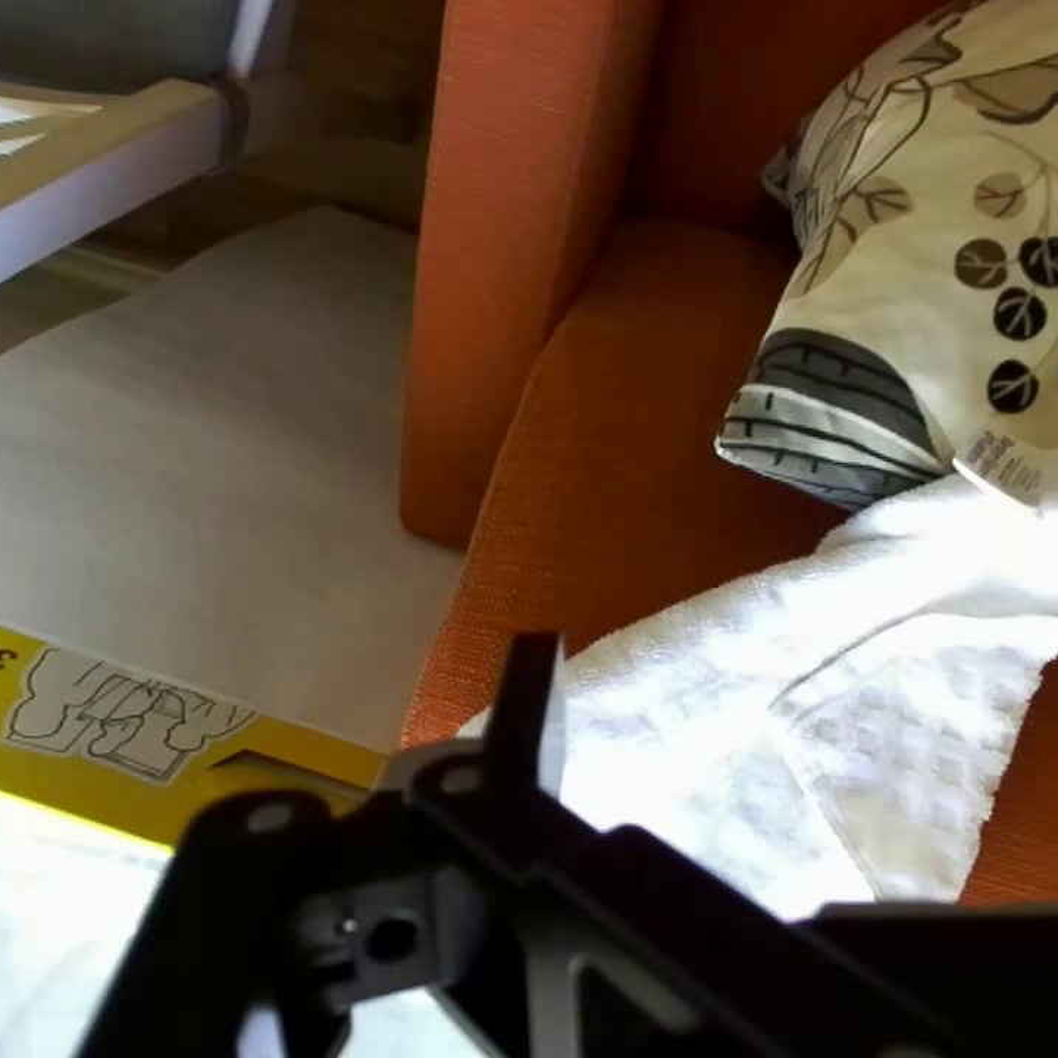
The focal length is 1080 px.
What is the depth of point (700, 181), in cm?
72.1
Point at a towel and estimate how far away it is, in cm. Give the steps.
Position in the image: (795, 714)
Endpoints: (810, 554), (967, 872)
Apparent span = √((967 - 810)² + (872 - 554)²) = 355 px
Physical span ≈ 13.5 cm
Depth = focal length · physical span / apparent span = 1080 · 13.5 / 355 = 41.1 cm
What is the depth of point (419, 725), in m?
0.456
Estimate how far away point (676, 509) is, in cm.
49.8
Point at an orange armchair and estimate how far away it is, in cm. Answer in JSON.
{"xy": [606, 254], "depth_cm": 64.5}
